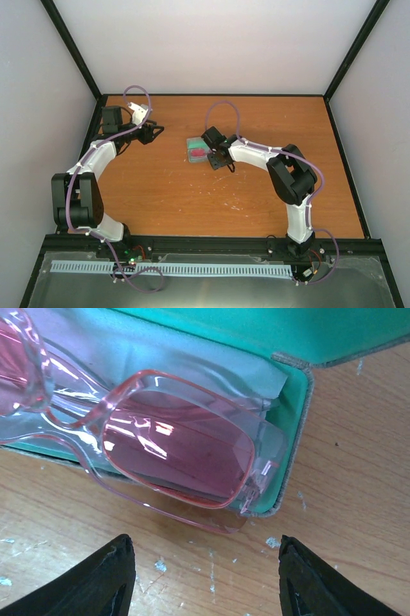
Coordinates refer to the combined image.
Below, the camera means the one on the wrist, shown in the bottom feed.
does the gripper need to shift left to line up with the sunglasses seen at [179, 455]
Return a boolean.

true

Right or left: which way to slide the gripper toward the pale blue cloth seen at [160, 359]?

left

Could you estimate how far the sunglasses seen at [179, 455] is from the camera? Roughly is fine.

around 3 inches

